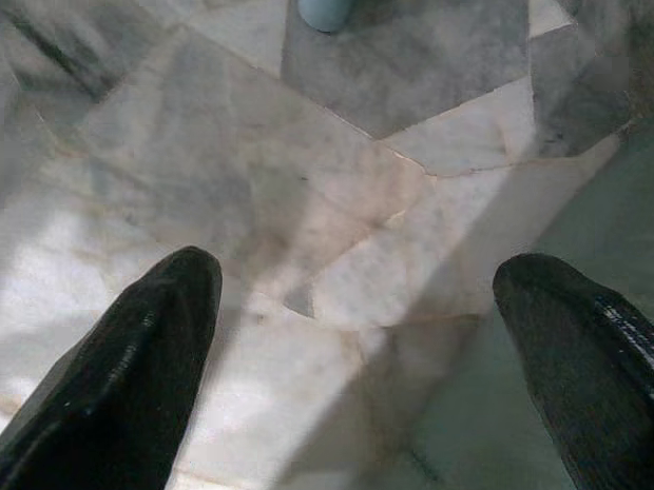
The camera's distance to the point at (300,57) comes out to 74.3 cm.
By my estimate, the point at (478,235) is 79.1 cm from the camera.
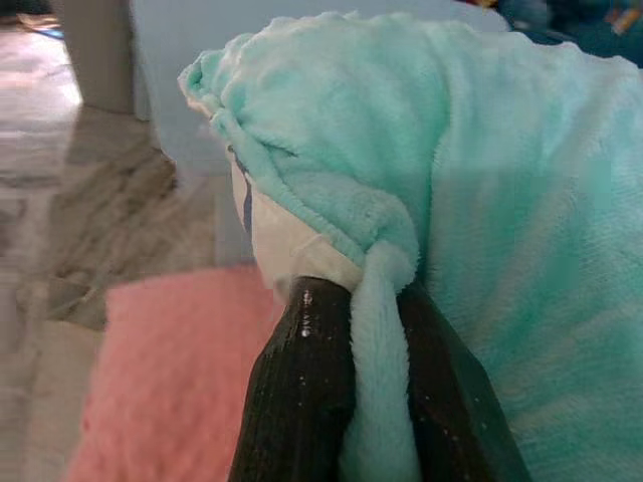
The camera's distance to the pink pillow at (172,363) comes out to 35.8 cm.
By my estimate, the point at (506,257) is 9.8 cm from the camera.
